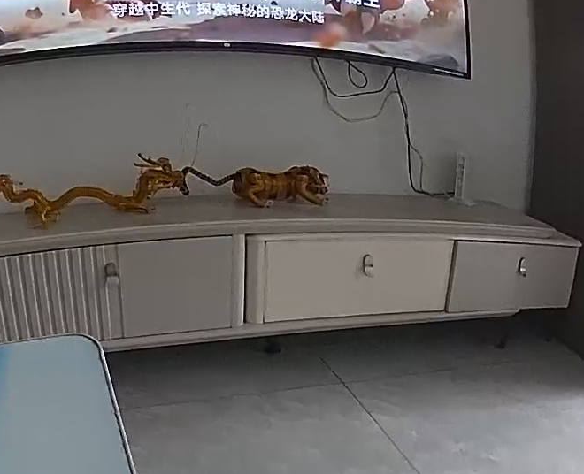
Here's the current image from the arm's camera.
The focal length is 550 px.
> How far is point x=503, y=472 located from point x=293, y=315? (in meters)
Somewhere around 0.63 m.
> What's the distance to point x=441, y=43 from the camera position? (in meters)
1.56 m, roughly.
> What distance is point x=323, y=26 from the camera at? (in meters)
The camera is 1.43 m from point x=323, y=26.
